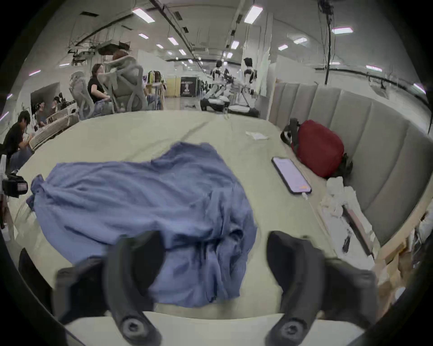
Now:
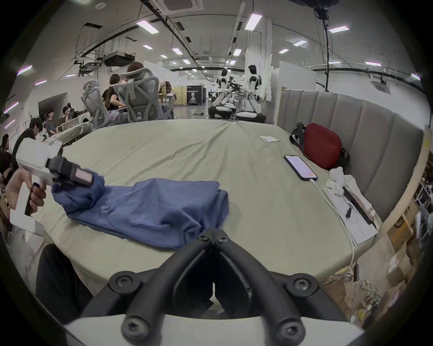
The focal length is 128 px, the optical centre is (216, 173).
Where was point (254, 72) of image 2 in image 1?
[250, 65]
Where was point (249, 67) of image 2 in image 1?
[245, 59]
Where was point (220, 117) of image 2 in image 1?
[212, 110]
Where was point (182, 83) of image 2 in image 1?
[177, 74]
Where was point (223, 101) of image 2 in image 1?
[216, 94]
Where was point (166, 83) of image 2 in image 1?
[156, 73]
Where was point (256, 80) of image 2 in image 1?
[251, 73]
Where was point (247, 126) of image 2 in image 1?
[234, 120]
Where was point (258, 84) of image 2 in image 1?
[253, 78]
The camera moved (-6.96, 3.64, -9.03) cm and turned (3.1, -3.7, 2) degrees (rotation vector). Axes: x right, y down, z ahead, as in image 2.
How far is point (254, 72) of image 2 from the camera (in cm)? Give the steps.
In image 1: (250, 65)
Lens distortion: too large to triangulate
Depth ≈ 225.5 cm
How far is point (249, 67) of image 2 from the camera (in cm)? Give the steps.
In image 1: (245, 59)
Lens distortion: too large to triangulate
Depth ≈ 221.8 cm
